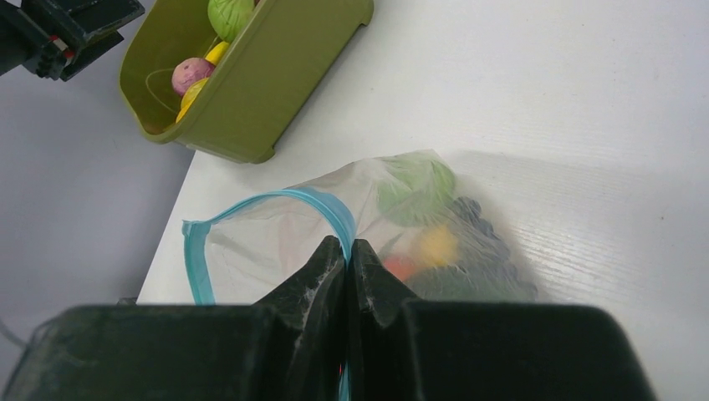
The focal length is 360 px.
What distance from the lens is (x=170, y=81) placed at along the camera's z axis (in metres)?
0.632

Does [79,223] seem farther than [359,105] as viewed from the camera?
Yes

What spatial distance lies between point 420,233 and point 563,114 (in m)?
0.188

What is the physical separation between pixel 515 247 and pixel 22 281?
0.760m

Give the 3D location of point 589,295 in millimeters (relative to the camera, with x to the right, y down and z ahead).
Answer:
(207, 84, 311)

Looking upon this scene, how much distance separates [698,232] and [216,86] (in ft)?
1.598

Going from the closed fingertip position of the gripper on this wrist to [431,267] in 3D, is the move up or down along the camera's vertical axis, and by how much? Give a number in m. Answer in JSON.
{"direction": "down", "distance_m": 0.046}

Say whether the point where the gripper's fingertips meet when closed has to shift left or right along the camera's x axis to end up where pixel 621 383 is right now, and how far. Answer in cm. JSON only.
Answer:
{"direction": "right", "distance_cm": 2.5}

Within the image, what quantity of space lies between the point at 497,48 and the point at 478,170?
0.490ft

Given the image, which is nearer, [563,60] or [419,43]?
[563,60]

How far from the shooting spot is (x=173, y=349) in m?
0.032

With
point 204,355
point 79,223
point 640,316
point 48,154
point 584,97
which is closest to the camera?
point 204,355

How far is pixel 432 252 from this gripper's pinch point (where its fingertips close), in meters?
0.216

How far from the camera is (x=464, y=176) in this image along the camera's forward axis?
40.1 centimetres

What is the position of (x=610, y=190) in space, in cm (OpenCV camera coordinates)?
(23.4, -0.8, 32.3)

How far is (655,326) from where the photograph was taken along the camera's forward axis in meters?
0.283

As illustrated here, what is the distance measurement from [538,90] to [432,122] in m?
0.119

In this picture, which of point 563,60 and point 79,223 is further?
point 79,223

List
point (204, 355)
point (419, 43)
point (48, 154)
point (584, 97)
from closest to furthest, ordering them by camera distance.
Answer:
point (204, 355), point (584, 97), point (419, 43), point (48, 154)

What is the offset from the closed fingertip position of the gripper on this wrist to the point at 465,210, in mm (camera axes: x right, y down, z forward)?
(121, -7, 228)

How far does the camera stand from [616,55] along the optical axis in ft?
1.144

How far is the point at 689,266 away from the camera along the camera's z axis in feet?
0.925

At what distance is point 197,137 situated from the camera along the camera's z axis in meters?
0.460

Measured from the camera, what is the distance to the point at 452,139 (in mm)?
420

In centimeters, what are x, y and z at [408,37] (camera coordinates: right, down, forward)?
(7.8, -22.2, 49.3)

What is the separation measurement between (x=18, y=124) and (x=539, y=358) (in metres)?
0.744

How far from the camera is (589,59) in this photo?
36.1 centimetres
